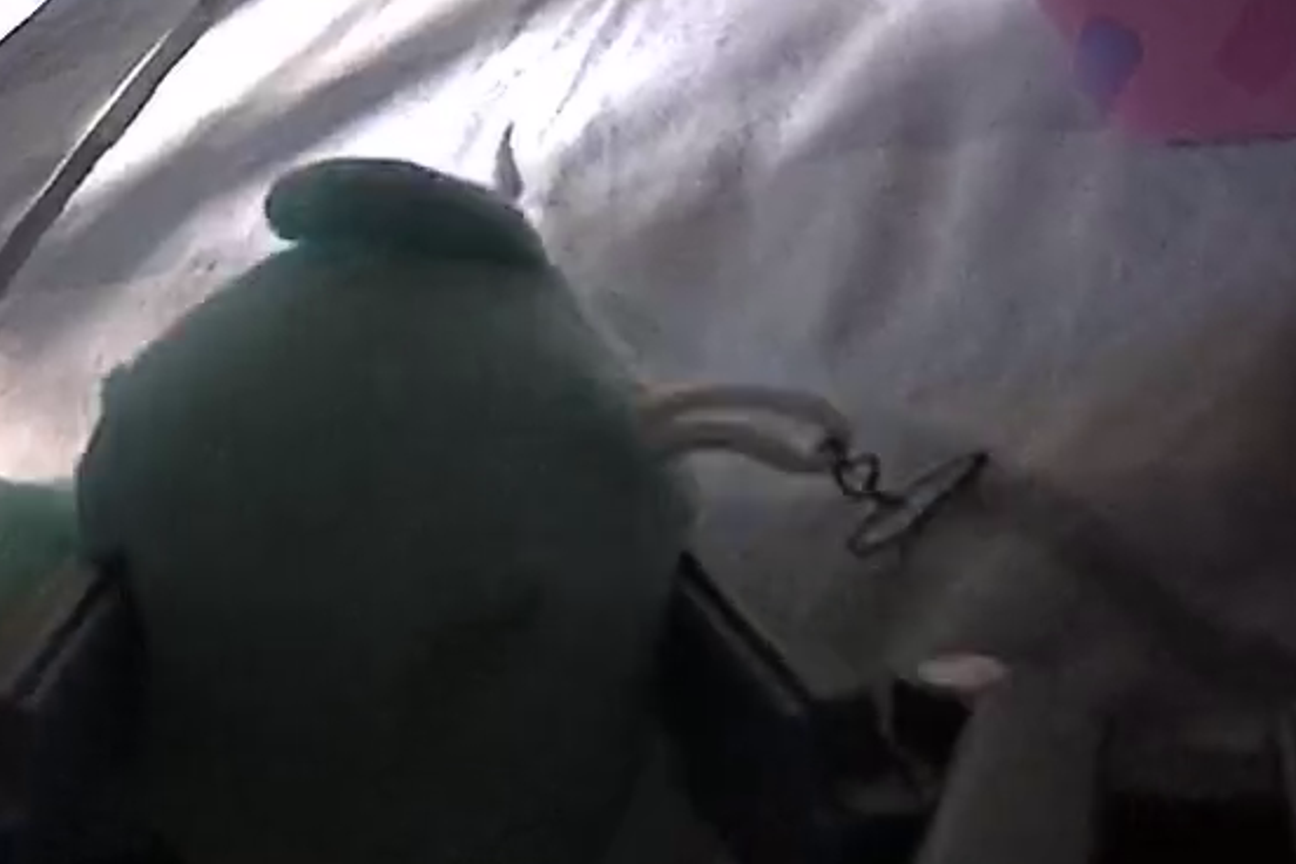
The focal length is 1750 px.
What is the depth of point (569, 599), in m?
0.123
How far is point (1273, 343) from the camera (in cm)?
16.3
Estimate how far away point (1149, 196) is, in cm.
19.2
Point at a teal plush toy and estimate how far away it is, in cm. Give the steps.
Position in the image: (353, 667)
Edges: (141, 822), (574, 300)
Span in pixels = √((574 - 141)² + (822 - 300)²) = 678 px
True span ≈ 5.2 cm
Depth = focal length × true span / span in pixels = 1750 × 5.2 / 678 = 13.4 cm
